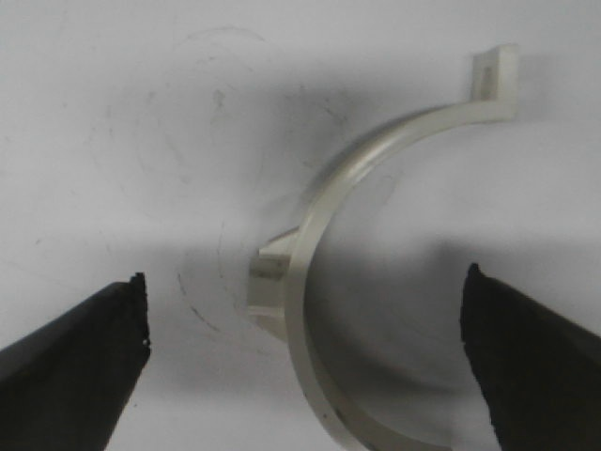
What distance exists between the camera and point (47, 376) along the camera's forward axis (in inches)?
2.72

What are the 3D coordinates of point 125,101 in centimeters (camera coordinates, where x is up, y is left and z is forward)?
(3.3, 5.7, 15.1)

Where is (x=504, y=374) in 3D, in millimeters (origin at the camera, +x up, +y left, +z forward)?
(-33, -40, 90)

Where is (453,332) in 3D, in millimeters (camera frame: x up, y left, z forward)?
(-43, -51, 156)

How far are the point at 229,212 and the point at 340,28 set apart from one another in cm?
6.9

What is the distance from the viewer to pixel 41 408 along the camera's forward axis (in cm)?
6.8

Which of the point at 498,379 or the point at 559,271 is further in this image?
the point at 559,271

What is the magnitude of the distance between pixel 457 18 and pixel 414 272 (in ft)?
0.271

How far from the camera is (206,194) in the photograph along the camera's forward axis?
0.153 metres

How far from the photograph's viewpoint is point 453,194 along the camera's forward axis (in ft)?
0.499

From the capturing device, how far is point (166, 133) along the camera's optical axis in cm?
15.1

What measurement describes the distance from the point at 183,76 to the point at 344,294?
8.9 centimetres

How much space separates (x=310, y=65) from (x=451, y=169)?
5.7 cm

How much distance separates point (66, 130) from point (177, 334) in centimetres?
7.7

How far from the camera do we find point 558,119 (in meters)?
0.149

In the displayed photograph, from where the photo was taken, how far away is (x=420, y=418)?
0.160m

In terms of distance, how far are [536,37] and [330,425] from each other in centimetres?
13.8

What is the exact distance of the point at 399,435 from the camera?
0.160 metres

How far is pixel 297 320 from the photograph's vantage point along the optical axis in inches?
5.49

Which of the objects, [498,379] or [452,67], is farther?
[452,67]

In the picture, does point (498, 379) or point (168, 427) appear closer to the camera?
point (498, 379)
